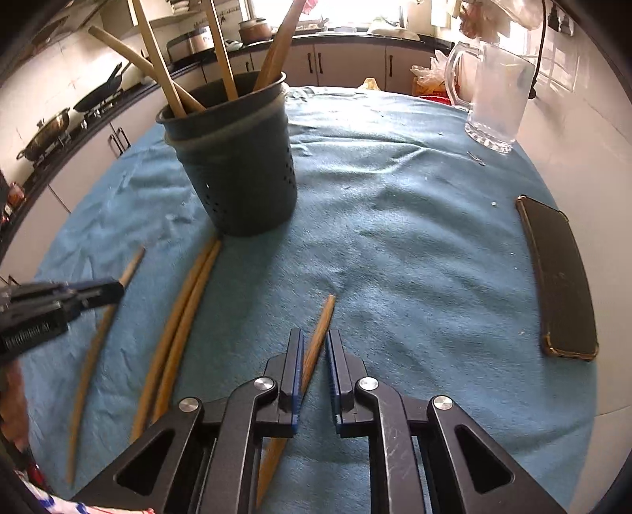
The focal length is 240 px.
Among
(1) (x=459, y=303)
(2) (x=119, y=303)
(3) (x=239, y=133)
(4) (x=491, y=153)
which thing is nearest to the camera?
(3) (x=239, y=133)

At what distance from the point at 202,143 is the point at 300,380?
12.2cm

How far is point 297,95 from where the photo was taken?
1.119 feet

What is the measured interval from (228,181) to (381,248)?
0.108 m

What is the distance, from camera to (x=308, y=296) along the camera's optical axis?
0.481 feet

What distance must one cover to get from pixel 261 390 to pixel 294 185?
0.143 meters

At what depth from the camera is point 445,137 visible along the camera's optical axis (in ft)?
0.791

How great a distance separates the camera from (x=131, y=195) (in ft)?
0.773

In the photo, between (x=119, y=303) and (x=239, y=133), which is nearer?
(x=239, y=133)

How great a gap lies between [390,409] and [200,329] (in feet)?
0.399

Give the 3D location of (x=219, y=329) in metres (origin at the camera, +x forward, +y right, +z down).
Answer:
(0.140, -0.057, 0.035)

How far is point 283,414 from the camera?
69mm

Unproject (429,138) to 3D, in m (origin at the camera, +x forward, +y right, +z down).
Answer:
(0.236, 0.143, -0.163)

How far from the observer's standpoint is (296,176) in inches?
8.18

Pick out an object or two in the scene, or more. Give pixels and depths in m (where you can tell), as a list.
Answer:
- glass pitcher (493, 94)
- black phone (560, 276)
- dark perforated utensil holder (236, 166): 0.124 m
- flat wooden utensil (322, 320): 0.136 m

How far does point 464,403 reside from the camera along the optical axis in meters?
0.102

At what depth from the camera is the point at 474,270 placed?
0.471 feet

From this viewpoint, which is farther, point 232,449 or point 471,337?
point 471,337
